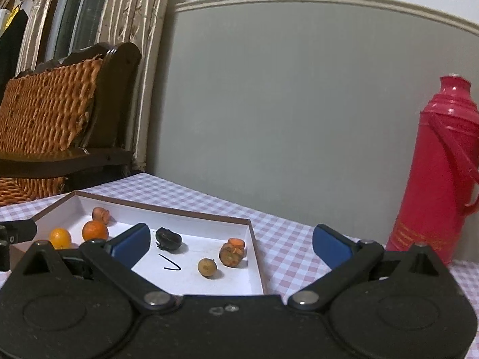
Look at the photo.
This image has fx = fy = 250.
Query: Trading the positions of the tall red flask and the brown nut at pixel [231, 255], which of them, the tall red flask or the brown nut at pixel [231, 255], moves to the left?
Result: The tall red flask
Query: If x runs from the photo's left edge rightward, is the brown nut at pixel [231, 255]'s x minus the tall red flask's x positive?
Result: No
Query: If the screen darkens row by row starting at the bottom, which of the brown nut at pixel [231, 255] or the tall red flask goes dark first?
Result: The brown nut
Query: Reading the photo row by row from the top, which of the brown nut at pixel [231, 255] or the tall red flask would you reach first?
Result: The tall red flask
